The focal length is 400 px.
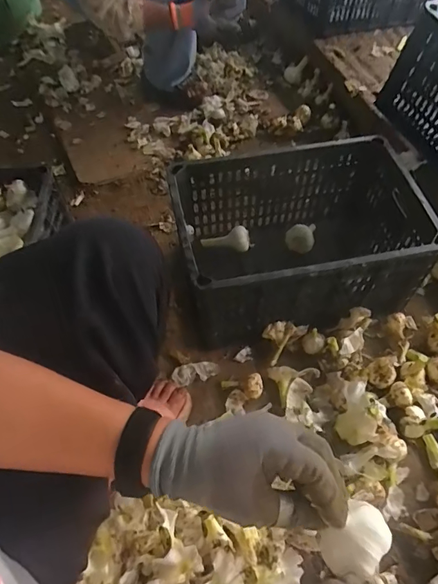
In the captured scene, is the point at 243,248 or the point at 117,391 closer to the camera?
the point at 117,391

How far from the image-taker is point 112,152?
1236 millimetres

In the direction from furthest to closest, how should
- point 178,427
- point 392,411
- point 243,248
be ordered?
point 243,248 > point 392,411 > point 178,427

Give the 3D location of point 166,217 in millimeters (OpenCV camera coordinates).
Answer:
(-137, -193, 1076)

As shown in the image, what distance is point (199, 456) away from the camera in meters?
0.29

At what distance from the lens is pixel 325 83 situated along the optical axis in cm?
139.0

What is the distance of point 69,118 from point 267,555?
1386 mm

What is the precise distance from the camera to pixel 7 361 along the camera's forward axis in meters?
0.33

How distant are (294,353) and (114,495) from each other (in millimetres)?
431

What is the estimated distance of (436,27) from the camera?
36.13 inches

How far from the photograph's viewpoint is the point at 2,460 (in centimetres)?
30.6

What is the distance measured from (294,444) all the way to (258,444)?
0.03 metres

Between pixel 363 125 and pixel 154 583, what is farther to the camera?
pixel 363 125

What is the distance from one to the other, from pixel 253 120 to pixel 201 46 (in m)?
0.41

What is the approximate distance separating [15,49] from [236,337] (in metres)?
1.48

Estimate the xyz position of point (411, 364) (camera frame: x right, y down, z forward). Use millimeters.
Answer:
(385, 144, 774)

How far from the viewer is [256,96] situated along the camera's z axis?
4.705 ft

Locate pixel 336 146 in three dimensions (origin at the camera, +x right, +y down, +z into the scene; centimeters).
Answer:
(24.9, -30.6, 86.4)

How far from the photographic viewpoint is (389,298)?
0.82 meters

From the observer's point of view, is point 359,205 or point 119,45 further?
point 119,45

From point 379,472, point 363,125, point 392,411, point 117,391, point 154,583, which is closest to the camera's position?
point 117,391

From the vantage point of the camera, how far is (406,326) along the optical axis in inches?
33.59

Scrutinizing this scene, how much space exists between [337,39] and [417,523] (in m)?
1.47
